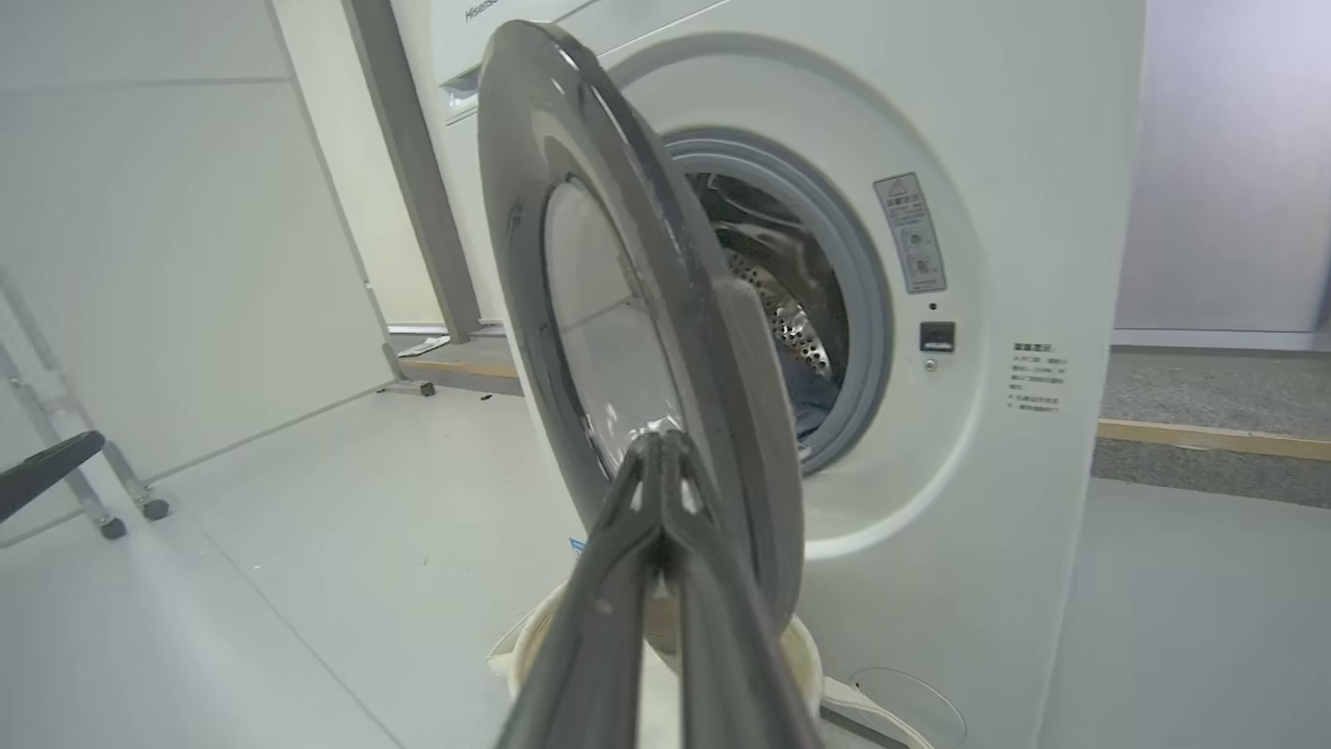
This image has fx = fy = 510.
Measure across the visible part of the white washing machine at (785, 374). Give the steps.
True size ≈ 53.7 cm
Opposite edges: (522, 374), (1103, 374)
Size in pixels = 1103 − 522 = 581 px
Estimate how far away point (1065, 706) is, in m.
0.552
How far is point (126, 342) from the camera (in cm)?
154.2
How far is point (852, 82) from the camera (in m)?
0.336
